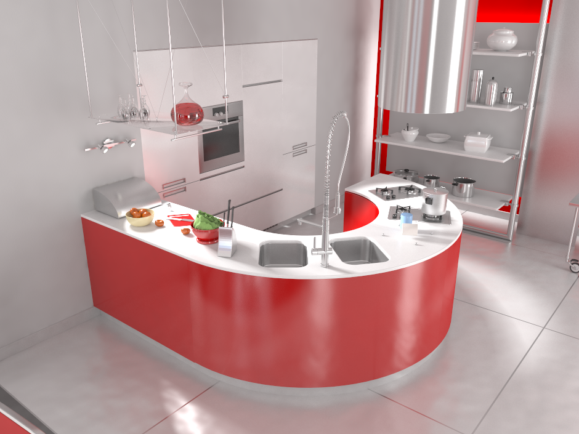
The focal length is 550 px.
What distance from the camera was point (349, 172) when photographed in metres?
7.05

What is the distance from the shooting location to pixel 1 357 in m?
3.86

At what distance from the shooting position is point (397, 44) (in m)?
3.74

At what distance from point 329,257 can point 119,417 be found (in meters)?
1.61

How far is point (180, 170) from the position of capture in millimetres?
4794

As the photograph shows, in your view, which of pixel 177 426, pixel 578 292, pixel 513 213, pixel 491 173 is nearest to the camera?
pixel 177 426

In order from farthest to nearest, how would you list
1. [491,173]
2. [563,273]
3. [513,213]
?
[491,173] > [513,213] > [563,273]

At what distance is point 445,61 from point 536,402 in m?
2.29

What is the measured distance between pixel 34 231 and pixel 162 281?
1.02 metres

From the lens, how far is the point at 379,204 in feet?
14.3

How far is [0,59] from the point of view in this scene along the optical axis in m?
3.42

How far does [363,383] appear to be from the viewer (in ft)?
11.7

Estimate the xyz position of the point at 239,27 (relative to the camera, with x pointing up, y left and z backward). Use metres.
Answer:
(1.73, 0.45, -4.97)

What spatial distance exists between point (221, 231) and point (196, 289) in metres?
0.40

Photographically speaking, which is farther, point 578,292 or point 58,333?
point 578,292

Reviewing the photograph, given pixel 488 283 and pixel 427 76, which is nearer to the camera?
pixel 427 76

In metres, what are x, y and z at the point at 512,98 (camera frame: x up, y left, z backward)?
(1.20, -2.24, -5.51)

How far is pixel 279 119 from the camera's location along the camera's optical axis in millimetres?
5702

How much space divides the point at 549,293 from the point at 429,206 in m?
1.67

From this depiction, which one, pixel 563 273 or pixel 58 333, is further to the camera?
pixel 563 273

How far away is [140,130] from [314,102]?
236cm

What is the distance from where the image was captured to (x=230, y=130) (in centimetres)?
518

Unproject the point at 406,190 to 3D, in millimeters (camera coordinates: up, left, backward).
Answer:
(223, -989, -4609)
